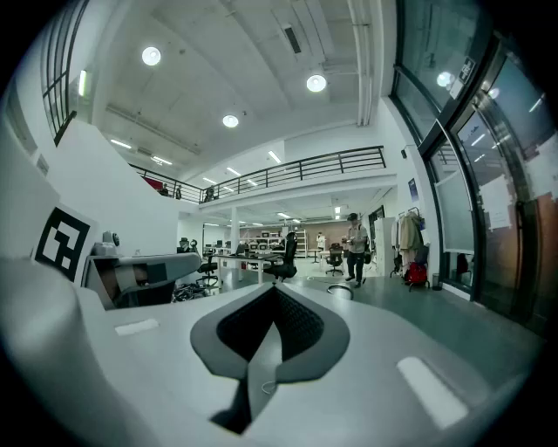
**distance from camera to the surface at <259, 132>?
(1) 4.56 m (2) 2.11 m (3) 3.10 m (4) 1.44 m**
(1) 4.56 m

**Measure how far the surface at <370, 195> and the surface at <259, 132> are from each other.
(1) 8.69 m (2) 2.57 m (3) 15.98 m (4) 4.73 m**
(4) 4.73 m

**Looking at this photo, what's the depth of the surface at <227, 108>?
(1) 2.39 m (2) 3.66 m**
(2) 3.66 m

